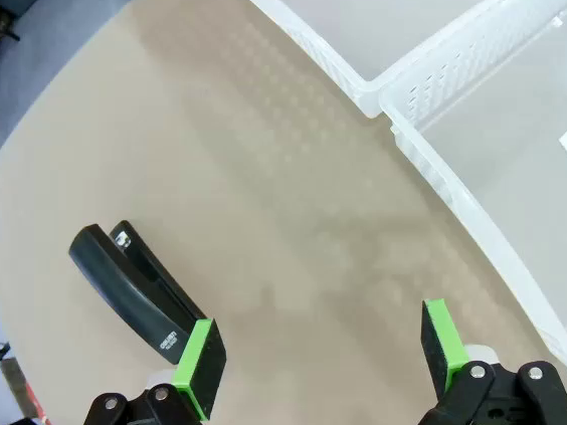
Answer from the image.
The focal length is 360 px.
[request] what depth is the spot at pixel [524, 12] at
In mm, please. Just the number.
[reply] 183
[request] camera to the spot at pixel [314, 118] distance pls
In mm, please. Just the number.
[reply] 258
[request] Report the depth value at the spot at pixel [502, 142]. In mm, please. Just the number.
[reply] 222
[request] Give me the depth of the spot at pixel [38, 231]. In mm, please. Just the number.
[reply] 313
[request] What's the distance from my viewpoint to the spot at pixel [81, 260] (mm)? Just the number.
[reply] 225
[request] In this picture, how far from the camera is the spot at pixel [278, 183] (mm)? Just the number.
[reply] 258
